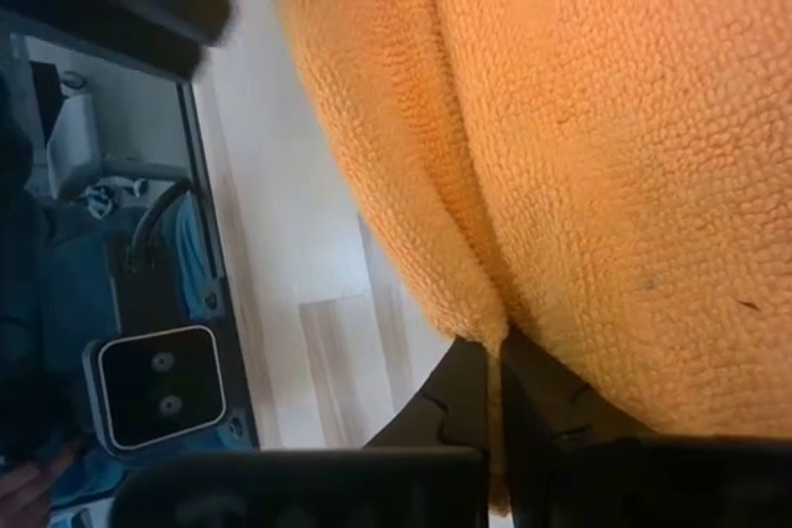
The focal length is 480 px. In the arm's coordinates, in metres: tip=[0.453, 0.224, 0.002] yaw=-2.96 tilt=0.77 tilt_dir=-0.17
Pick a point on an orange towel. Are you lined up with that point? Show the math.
Orange towel: at (480, 316)
Going straight down, the gripper lands at: (485, 343)
Offset right in the image ≈ 0.009 m
Offset up in the image ≈ 0.010 m
Image right, in the arm's axes = (cos(yaw), sin(yaw)) = (cos(-2.96), sin(-2.96)) = (-0.984, -0.181)
Image up, in the arm's axes = (-sin(yaw), cos(yaw)) = (0.181, -0.984)
Move = offset right × image right + offset up × image up = 0.009 × (-0.984, -0.181) + 0.010 × (0.181, -0.984) = (-0.007, -0.011) m
Target = tip + move = (0.453, 0.224) + (-0.007, -0.011) = (0.446, 0.213) m
Length of the move = √((-0.007)² + (-0.011)²) = 0.013 m
Lined up (within 0.02 m)? 0.013 < 0.02, so yes
